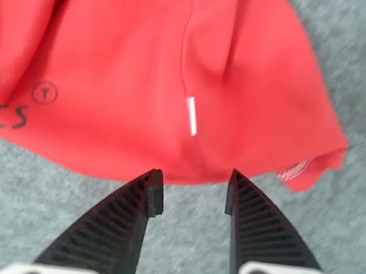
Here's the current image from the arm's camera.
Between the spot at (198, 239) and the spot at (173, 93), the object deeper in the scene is the spot at (198, 239).
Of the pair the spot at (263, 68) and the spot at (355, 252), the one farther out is the spot at (355, 252).
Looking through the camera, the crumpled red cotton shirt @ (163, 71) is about 15.8cm away.
